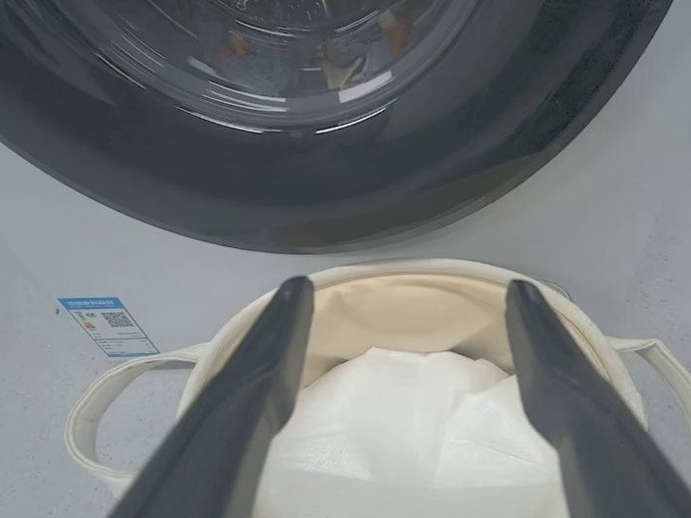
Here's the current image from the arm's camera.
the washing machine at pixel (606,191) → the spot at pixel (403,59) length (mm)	203
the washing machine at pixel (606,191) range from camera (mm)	378
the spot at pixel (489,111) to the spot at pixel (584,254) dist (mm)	209
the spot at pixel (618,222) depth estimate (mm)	401
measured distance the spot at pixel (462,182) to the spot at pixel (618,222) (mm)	176
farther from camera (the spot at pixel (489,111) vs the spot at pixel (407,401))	spot at pixel (407,401)
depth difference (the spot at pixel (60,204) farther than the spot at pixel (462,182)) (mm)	118
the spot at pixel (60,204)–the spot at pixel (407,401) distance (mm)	350
